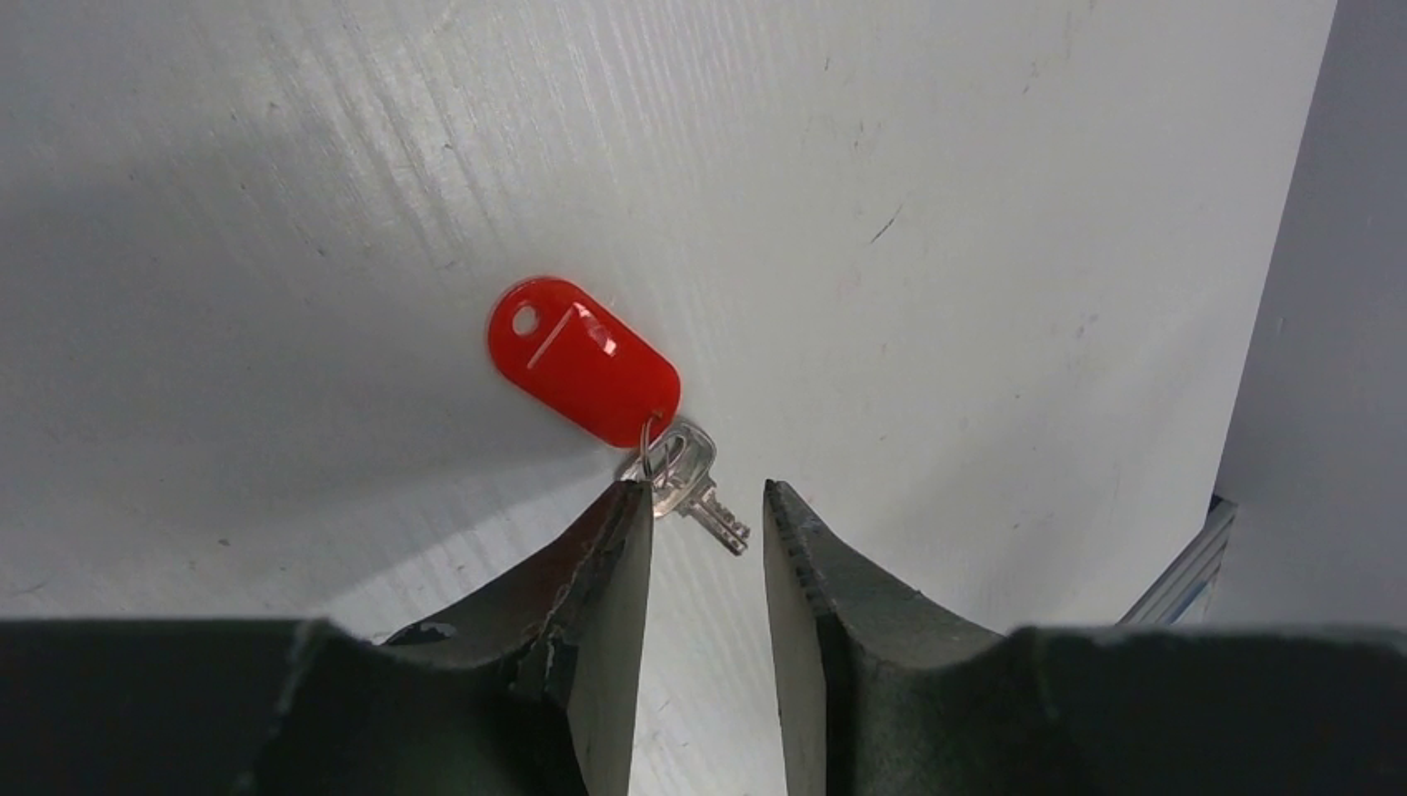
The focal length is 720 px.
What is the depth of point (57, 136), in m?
0.091
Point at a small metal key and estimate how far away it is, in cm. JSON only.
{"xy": [681, 455], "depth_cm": 17.3}
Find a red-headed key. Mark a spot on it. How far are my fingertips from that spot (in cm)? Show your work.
Where the fingertips would meet: at (705, 493), depth ≈ 14.9 cm
Red-headed key: at (564, 349), depth ≈ 14.3 cm
Forward = object depth - fingertip depth = 14.3 - 14.9 = -0.6 cm
Right of the fingertips ≈ -2.8 cm
Down from the fingertips ≈ -2.9 cm
Distance = √(forward² + right² + down²) = √((-0.6)² + (-2.8)² + (-2.9)²) = 4.1 cm
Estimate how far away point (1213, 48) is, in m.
0.258
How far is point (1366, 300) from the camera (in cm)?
41.5
